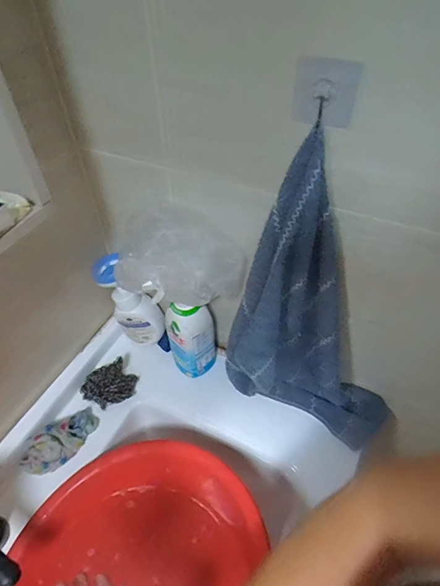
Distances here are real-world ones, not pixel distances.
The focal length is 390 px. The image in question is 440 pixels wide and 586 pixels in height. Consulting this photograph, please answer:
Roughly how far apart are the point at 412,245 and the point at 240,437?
383mm

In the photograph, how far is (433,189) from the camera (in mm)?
363

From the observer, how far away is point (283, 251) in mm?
444

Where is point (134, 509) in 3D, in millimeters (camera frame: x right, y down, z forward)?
(-126, 320, 576)

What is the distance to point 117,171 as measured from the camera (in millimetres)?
528

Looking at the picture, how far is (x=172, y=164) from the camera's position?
19.07 inches

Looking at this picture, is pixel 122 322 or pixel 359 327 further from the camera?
pixel 122 322

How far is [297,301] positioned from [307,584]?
0.29m

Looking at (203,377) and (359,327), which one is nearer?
(359,327)

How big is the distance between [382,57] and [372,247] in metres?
0.19

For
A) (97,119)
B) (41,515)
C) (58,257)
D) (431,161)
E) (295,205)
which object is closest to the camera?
(431,161)

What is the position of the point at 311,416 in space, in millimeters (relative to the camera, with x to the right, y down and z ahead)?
(146, 198, 622)

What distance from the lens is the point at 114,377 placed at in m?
0.64

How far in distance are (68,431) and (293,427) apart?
0.35 metres

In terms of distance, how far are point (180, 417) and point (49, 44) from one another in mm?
543

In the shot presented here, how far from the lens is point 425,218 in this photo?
0.38 meters

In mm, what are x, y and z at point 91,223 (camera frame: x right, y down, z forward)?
(-216, -117, 655)

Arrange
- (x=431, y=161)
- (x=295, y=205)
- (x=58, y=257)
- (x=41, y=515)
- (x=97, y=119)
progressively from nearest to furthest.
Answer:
(x=431, y=161) → (x=295, y=205) → (x=97, y=119) → (x=41, y=515) → (x=58, y=257)

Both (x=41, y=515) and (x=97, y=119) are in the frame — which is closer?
(x=97, y=119)

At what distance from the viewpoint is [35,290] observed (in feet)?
2.12

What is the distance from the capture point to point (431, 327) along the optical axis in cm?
47.9

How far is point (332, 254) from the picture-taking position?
448 millimetres

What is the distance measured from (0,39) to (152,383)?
20.41 inches
